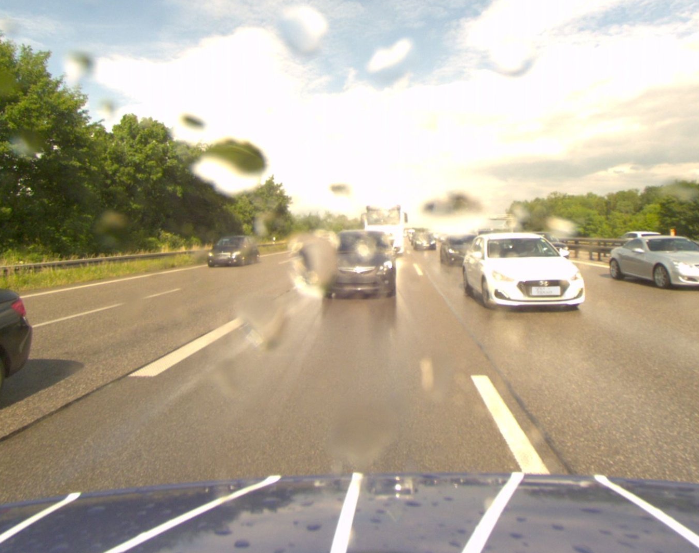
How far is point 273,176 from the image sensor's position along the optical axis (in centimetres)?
5777

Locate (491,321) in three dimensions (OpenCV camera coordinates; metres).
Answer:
(2.61, 0.81, 8.78)

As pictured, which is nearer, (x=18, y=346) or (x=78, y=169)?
(x=18, y=346)

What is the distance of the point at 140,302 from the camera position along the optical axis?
40.0ft

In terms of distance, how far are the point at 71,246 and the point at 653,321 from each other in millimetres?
23283

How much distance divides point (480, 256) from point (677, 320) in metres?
3.71

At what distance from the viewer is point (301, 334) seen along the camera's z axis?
803 centimetres

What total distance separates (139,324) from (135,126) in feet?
76.9

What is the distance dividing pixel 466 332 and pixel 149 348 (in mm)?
4934

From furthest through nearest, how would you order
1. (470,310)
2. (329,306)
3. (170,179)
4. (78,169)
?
1. (170,179)
2. (78,169)
3. (329,306)
4. (470,310)

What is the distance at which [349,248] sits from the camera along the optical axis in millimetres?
13384

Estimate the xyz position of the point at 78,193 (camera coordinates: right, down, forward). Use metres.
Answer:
(-13.49, -4.19, 23.48)

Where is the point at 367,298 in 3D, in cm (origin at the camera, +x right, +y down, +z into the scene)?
(44, 53, 1216)

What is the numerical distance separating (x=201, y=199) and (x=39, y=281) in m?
19.8

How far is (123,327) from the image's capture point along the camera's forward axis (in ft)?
30.1

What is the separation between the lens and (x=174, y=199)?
3383cm

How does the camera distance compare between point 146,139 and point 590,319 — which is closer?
point 590,319

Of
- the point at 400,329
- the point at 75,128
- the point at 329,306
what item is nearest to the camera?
the point at 400,329

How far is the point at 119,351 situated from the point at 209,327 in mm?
1860

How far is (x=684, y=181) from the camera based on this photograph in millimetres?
57506

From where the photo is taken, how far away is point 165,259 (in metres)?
25.5

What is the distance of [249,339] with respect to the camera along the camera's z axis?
7773 millimetres

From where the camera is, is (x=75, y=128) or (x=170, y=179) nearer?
(x=75, y=128)
